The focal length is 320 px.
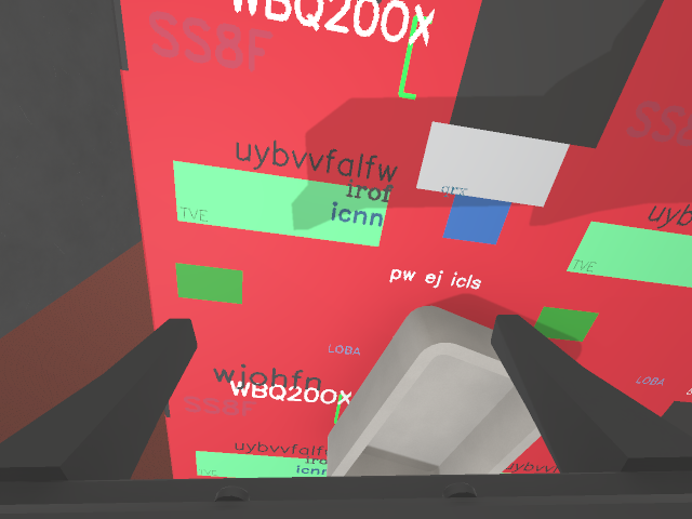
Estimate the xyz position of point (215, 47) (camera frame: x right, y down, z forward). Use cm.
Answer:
(-4.7, -7.7, 11.7)

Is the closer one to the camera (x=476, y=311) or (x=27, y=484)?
(x=27, y=484)

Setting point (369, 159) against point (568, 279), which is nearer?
point (369, 159)

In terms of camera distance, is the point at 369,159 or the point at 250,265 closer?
the point at 369,159

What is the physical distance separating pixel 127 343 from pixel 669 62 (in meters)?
1.198

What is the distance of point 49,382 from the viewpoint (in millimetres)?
1031

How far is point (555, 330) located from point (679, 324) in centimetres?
6.9

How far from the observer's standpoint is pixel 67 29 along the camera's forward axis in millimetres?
506

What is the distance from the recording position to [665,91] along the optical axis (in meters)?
0.127

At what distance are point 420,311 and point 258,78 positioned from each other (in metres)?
0.126

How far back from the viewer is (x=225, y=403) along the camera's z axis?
0.196 meters

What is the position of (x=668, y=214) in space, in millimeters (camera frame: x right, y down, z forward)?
(149, -21, 149)

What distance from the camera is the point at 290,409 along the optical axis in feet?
0.653

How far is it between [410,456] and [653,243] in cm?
18.5

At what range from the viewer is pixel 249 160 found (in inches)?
5.30

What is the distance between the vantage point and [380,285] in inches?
6.39

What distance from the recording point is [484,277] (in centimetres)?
16.2
